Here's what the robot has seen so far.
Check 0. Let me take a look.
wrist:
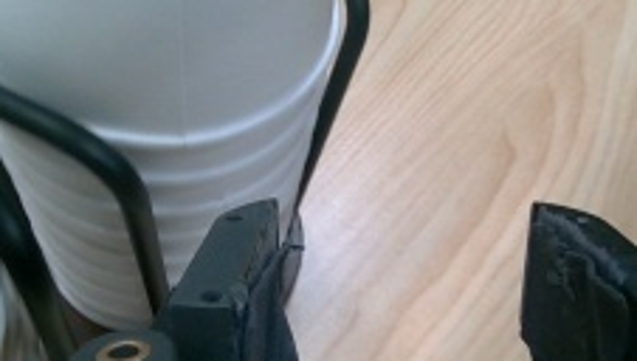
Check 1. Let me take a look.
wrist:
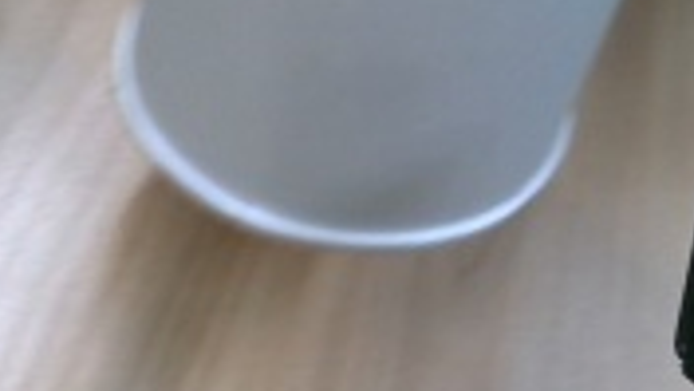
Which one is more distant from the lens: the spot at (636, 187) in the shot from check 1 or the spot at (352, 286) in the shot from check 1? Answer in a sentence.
The spot at (636, 187) in the shot from check 1 is deeper.
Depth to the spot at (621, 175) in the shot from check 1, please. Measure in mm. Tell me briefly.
Roughly 243 mm from the viewpoint.
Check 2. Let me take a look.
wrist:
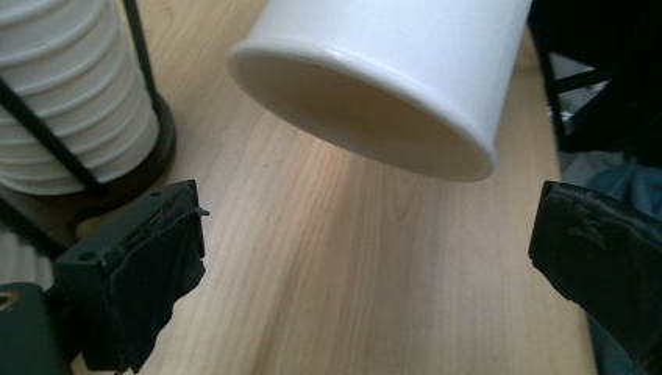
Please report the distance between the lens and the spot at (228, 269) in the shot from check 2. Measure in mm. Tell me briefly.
Roughly 185 mm.
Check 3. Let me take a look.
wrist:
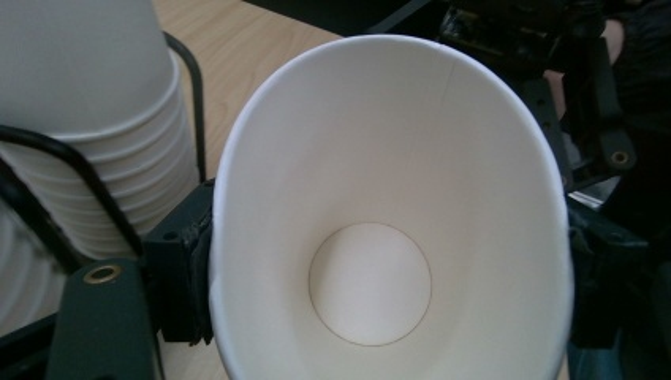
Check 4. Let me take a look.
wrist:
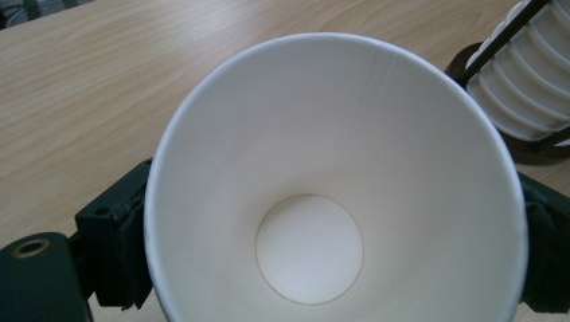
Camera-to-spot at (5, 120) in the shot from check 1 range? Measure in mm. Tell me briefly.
I'd estimate 189 mm.
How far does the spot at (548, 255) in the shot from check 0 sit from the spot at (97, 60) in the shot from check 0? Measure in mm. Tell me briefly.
It comes to 85 mm.
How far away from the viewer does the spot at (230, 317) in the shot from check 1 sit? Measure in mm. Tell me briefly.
The depth is 183 mm.
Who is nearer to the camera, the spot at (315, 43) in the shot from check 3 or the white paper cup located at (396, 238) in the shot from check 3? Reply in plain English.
The white paper cup located at (396, 238) in the shot from check 3, I think.
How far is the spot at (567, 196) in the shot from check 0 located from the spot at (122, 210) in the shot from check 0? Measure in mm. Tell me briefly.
It comes to 241 mm.
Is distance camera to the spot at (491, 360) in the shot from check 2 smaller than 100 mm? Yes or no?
No.
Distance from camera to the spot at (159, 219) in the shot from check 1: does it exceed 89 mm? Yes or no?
Yes.
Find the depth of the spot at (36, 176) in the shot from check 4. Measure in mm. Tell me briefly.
175 mm.
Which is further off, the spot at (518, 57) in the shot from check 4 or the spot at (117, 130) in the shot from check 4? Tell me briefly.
That's the spot at (117, 130) in the shot from check 4.
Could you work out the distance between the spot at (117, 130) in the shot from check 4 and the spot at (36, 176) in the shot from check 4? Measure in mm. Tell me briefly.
Roughly 52 mm.
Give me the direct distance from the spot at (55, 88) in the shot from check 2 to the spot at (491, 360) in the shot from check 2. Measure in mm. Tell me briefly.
Around 244 mm, point to point.
